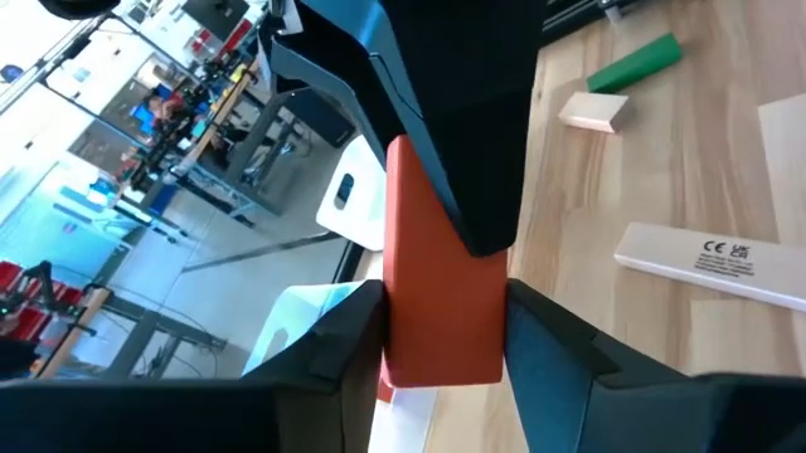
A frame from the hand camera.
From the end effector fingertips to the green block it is thirty-seven centimetres.
